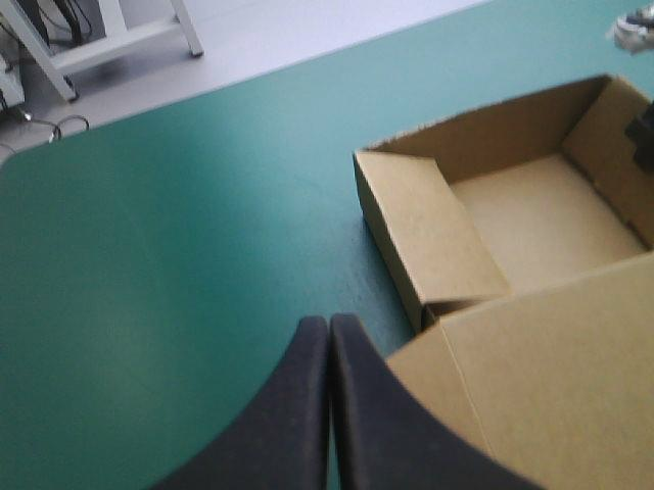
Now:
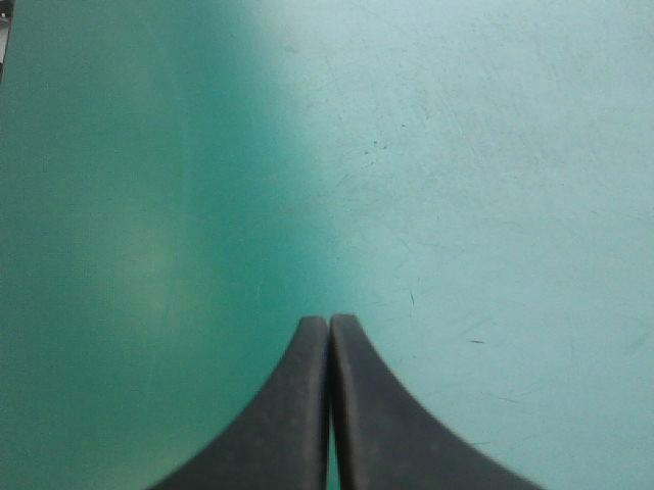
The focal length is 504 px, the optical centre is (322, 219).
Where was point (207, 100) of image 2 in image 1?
[191, 284]
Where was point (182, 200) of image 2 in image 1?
[175, 388]
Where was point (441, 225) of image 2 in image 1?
hidden
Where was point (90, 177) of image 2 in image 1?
[89, 370]
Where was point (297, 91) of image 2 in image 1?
[269, 271]
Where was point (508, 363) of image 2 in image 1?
out of view
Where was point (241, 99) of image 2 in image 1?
[221, 282]
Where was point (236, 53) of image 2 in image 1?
[213, 236]
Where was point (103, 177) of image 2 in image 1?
[101, 369]
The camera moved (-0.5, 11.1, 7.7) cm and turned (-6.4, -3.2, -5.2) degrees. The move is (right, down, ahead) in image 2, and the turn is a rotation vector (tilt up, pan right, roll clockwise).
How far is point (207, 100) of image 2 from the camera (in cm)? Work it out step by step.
Same point in image 1: (191, 284)
Lens distortion: small
Corrected for the turn = (191, 284) rotated by (6.4, 3.2, 5.2) degrees = (219, 216)
Disparity in y = 216 - 100 = 116 px
Pixels from centre = 216 - 219 = -3 px
Depth = (focal length * move down - pixels from centre * move ahead) / disparity = (504 * 11.1 - (-3) * 7.7) / 116 = (5594.4 - (-23.1)) / 116 = 5617.5 / 116 = 48.4 cm
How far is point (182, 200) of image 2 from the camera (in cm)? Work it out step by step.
Same point in image 1: (175, 388)
Lens distortion: small
Corrected for the turn = (175, 388) rotated by (6.4, 3.2, 5.2) degrees = (197, 313)
Disparity in y = 313 - 200 = 113 px
Pixels from centre = 313 - 219 = 94 px
Depth = (focal length * move down - pixels from centre * move ahead) / disparity = (504 * 11.1 - 94 * 7.7) / 113 = (5594.4 - 723.8) / 113 = 4870.6 / 113 = 43.1 cm
